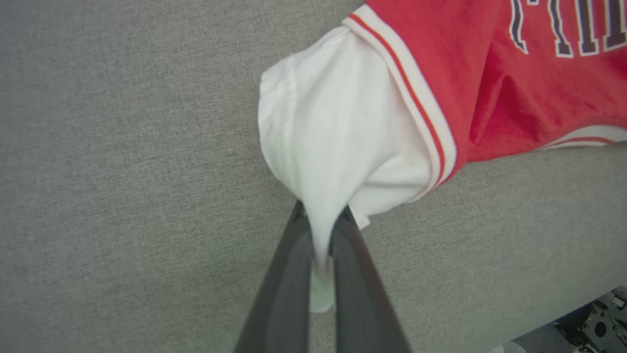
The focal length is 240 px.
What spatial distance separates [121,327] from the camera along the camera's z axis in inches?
4.96

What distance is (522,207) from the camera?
150 mm

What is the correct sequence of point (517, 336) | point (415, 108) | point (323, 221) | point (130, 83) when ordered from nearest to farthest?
point (323, 221) → point (415, 108) → point (130, 83) → point (517, 336)

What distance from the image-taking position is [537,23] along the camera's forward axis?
0.150 metres

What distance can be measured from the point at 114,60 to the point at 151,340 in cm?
15.9

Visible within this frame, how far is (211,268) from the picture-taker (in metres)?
0.131

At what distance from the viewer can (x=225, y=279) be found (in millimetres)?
132

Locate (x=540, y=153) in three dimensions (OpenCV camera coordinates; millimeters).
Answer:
(149, -9, 151)

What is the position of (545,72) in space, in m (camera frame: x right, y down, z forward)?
(0.147, -0.060, 0.145)

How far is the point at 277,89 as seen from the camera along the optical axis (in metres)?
0.117

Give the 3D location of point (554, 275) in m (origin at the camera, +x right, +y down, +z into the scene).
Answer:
(0.166, 0.074, 0.156)

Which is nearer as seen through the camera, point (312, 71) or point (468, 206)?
point (312, 71)

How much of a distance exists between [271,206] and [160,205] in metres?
0.060

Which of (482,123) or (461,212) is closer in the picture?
(482,123)

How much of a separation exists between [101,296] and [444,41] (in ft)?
0.742

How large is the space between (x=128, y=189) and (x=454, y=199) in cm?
18.8

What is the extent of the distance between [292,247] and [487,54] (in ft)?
0.471

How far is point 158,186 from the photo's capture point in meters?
0.130

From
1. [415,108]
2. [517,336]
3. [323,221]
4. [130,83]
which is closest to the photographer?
[323,221]

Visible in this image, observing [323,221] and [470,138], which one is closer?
[323,221]

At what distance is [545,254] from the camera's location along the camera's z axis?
0.154m

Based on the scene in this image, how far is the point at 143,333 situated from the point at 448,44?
0.734 feet

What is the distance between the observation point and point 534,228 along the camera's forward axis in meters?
0.151
